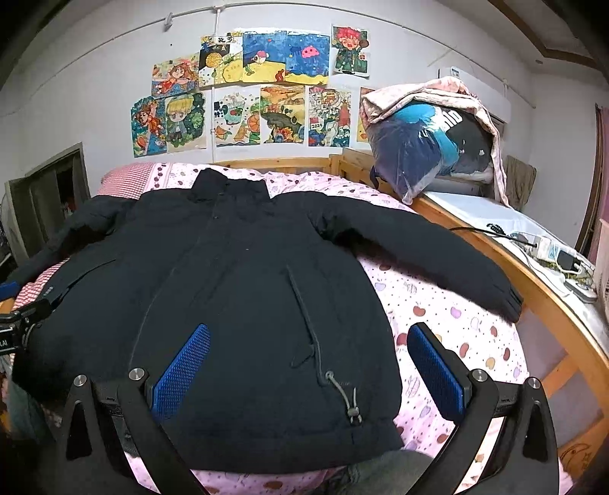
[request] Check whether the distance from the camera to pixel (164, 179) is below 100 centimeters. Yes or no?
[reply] Yes.
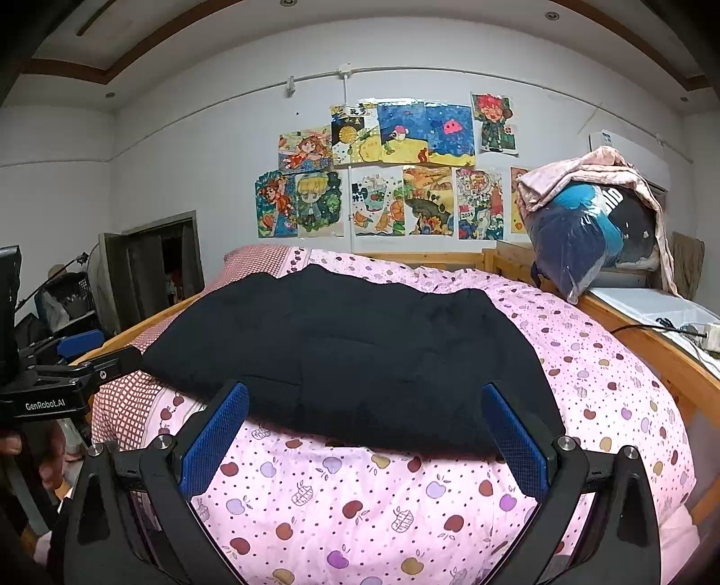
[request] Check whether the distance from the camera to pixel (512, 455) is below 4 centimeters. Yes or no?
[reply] No.
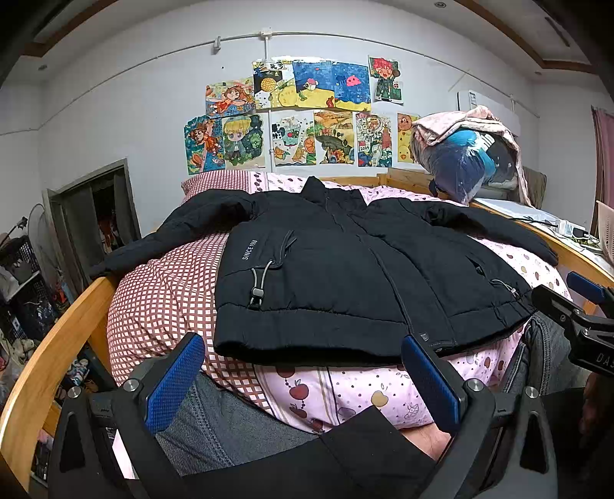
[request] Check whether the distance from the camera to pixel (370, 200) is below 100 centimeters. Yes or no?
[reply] Yes.
